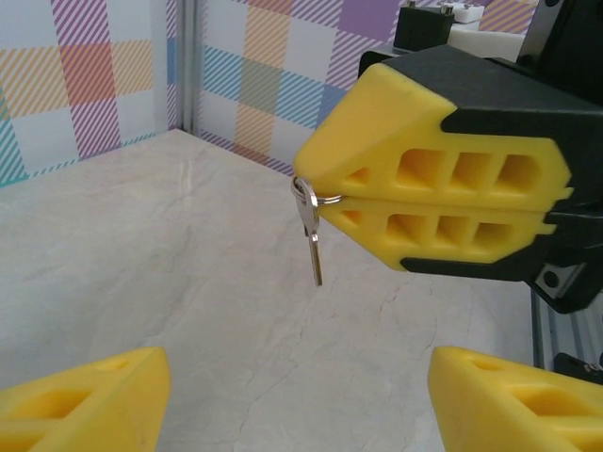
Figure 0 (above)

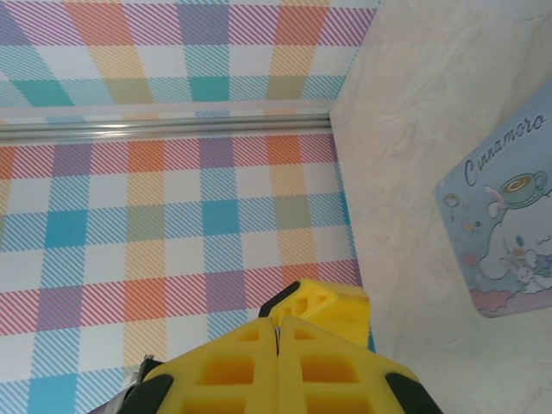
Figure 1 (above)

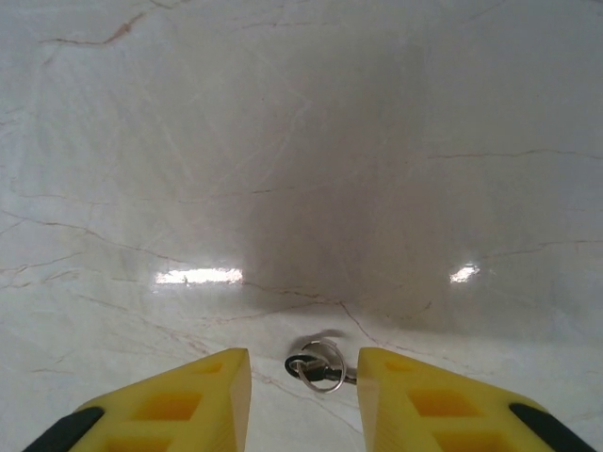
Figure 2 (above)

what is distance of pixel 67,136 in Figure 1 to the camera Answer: 83.9 centimeters
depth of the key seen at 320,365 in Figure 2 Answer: 11.0 centimeters
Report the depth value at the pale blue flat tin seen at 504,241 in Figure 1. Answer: 25.6 centimeters
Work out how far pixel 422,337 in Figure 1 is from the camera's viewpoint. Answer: 51.2 centimeters
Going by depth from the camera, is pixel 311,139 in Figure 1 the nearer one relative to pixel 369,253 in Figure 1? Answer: no
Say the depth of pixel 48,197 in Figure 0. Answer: 50.9 centimeters
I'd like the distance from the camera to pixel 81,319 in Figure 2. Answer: 12.2 centimeters
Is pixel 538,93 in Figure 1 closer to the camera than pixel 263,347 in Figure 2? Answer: no
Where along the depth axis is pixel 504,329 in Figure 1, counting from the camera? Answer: 35.6 centimeters
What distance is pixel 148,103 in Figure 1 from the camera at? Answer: 79.8 centimeters
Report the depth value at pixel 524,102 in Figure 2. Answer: 8.1 centimeters
